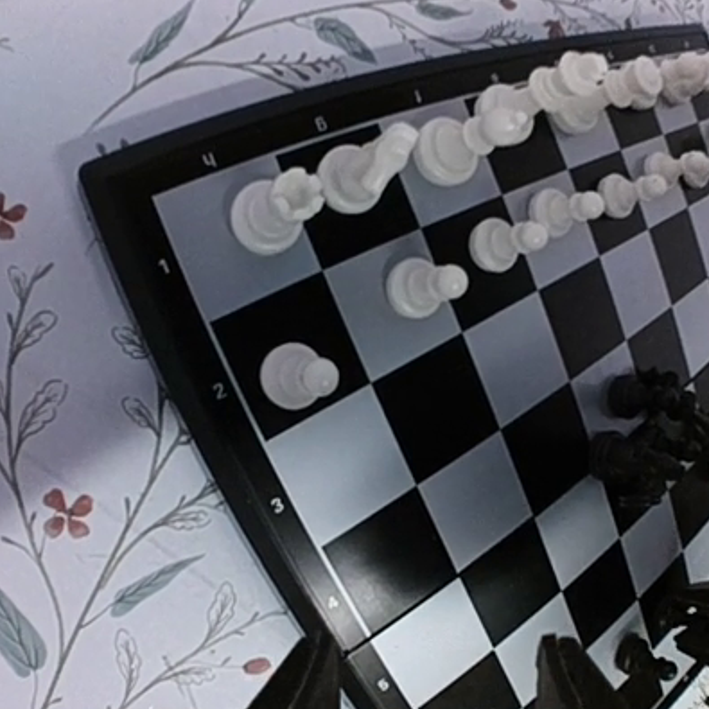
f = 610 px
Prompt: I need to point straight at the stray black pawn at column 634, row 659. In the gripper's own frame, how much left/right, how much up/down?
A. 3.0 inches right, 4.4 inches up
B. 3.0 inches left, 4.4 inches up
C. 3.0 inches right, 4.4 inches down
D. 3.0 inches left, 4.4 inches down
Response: C

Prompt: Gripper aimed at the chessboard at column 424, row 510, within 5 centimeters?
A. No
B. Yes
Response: B

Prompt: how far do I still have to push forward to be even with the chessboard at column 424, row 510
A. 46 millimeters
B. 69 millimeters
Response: B

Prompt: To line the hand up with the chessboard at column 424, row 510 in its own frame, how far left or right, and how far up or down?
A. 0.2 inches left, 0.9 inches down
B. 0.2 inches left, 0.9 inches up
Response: A

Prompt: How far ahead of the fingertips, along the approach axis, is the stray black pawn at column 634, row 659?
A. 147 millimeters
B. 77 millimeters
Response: B

